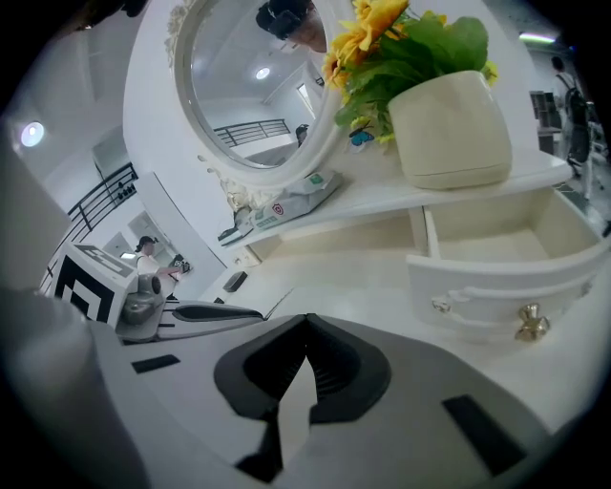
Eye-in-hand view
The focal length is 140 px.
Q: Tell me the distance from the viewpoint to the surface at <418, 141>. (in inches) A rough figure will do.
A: 3 in.
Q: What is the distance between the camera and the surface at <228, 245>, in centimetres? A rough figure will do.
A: Looks like 44 cm.
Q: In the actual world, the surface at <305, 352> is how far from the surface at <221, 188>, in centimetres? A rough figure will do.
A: Close to 54 cm.
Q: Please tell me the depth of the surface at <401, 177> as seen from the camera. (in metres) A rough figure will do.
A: That's 0.15 m.
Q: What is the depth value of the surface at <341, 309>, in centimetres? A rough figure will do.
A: Somewhere near 16 cm.
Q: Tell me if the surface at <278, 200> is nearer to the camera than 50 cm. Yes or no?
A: yes
